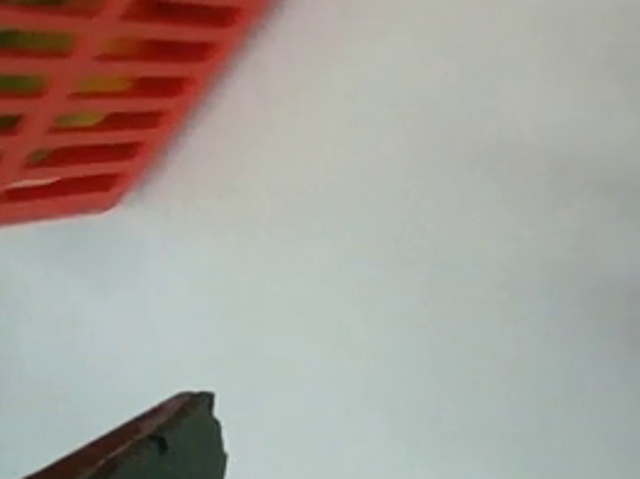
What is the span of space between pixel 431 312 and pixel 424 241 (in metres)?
0.020

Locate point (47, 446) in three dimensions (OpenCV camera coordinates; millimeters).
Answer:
(-99, 78, 413)

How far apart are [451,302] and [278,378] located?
71 millimetres

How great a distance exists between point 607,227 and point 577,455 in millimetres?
61

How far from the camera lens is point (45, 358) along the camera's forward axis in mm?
414

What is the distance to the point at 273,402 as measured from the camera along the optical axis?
1.116 feet

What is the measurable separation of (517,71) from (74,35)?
11.5 centimetres

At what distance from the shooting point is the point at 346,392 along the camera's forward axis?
0.321m

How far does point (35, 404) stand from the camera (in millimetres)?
418

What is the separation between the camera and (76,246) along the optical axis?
1.315ft

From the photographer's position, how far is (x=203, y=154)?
0.359 meters

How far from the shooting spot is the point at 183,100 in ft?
1.116

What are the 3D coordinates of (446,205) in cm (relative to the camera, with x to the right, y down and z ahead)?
(3.6, -1.0, 29.7)

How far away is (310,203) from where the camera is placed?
0.330 m

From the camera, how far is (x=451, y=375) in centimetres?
29.6

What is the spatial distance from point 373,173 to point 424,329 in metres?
0.049

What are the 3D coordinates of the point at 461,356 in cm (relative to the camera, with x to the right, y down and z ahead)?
(4.0, 3.3, 29.4)

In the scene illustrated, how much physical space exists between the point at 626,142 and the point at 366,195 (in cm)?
8.5
